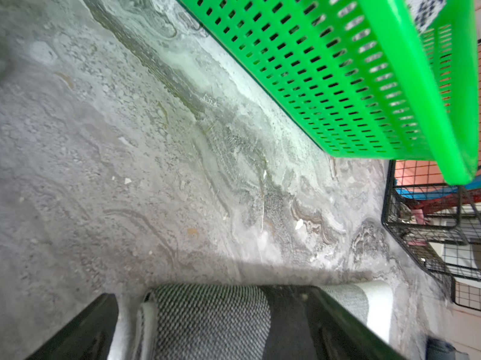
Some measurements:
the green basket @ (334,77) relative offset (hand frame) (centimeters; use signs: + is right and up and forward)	[8, 9, 8]
